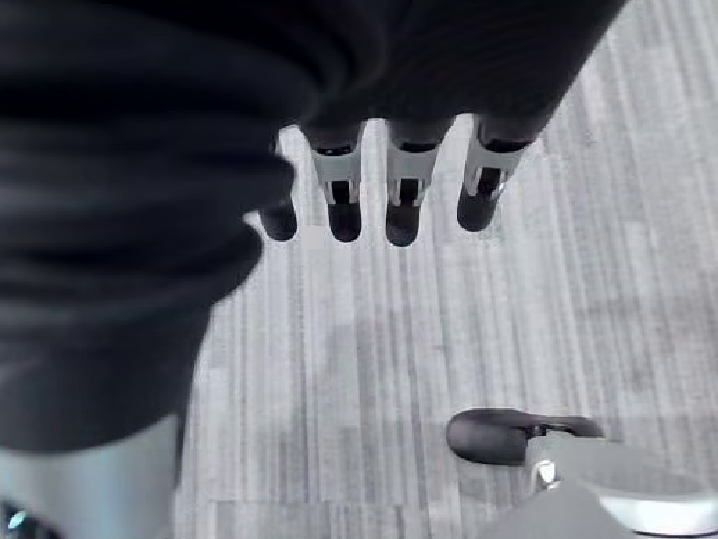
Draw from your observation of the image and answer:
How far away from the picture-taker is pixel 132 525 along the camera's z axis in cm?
13.6

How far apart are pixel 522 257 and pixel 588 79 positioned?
283 millimetres

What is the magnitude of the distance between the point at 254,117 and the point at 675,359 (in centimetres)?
65.9

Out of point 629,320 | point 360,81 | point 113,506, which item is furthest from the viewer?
point 629,320

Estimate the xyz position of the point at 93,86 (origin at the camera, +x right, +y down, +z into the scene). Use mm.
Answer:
(-44, -30, 71)

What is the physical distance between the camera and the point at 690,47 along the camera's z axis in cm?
63.4

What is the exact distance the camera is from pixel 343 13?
65 mm

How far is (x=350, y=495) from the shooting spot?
59.8 cm

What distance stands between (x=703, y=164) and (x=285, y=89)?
2.374 ft

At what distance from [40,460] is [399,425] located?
525mm

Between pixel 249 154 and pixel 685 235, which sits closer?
pixel 249 154

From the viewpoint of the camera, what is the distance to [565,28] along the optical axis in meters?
0.081

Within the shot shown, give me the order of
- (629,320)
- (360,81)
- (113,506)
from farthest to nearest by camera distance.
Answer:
1. (629,320)
2. (113,506)
3. (360,81)

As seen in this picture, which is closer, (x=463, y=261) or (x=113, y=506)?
(x=113, y=506)

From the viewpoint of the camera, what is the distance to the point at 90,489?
122 millimetres

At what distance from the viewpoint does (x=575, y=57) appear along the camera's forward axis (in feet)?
0.296

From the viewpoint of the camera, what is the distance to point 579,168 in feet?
2.072

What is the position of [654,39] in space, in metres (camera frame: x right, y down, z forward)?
(0.428, -0.333, 0.645)

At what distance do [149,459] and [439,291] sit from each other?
0.531 meters

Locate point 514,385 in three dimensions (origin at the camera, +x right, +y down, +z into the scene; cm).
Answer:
(20.9, 15.6, 59.6)

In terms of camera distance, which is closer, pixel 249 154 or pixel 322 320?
pixel 249 154

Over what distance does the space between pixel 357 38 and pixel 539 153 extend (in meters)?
0.647

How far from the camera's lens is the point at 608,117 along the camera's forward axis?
637 millimetres
